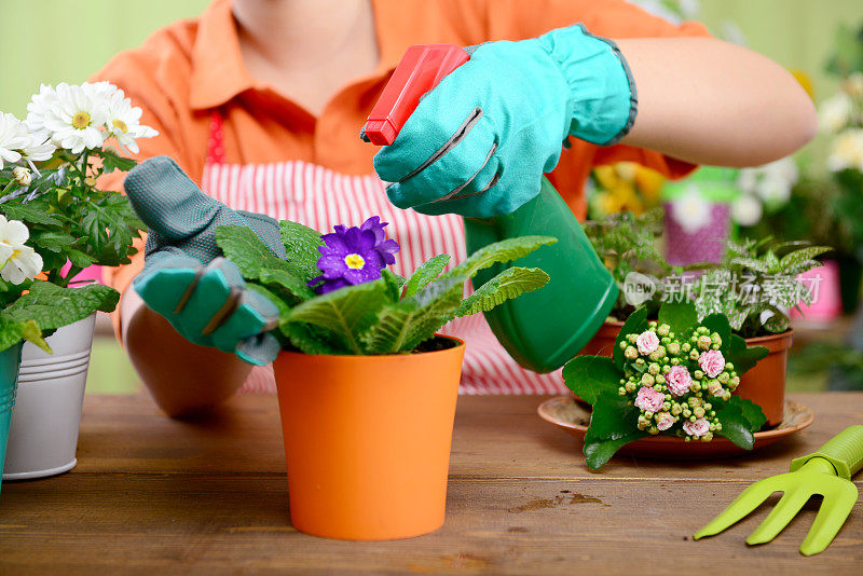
Prompt: The green rubber glove at column 508, row 122 and the spray bottle at column 565, row 261: distance? Answer in millimetres. Digits only.
Response: 109

Prompt: what depth is pixel column 377, row 315 at
Answer in millimetres. Digits only.
Response: 648

Prompt: Figure out whether pixel column 523, row 24 or the green rubber glove at column 508, row 122 is nearer the camera.
Response: green rubber glove at column 508, row 122

Prompt: Please determine whether pixel column 264, row 87 is closer to the camera than the spray bottle at column 565, row 261. Write 1 for yes and 0 for no.
Response: 0

Prompt: does pixel column 298, row 188 exceed 1600 mm in distance from the camera
Write 1 for yes and 0 for no.
Response: 0

